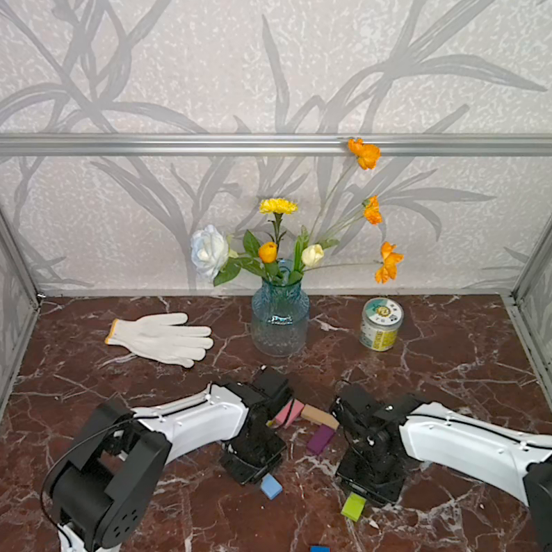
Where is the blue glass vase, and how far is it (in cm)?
(281, 313), 103.4 cm
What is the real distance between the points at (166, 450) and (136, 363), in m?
0.609
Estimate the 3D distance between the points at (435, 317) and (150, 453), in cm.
87.6
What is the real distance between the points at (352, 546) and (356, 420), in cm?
26.3
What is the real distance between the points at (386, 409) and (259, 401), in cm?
17.1
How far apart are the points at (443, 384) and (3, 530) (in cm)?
88.1
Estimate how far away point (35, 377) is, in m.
1.083
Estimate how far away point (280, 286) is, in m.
1.023
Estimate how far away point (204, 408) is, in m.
0.628
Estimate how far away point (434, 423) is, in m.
0.616
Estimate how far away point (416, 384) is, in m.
1.068
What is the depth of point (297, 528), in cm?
88.0
